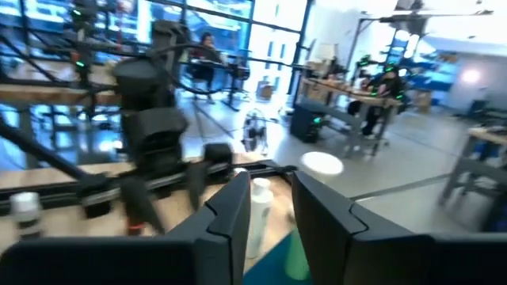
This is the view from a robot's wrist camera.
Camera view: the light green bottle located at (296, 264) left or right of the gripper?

right

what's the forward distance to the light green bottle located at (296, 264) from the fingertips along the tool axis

26.2 cm

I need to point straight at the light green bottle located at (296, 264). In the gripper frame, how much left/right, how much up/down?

right by 7.0 cm, down by 32.0 cm

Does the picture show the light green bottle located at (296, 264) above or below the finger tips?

below

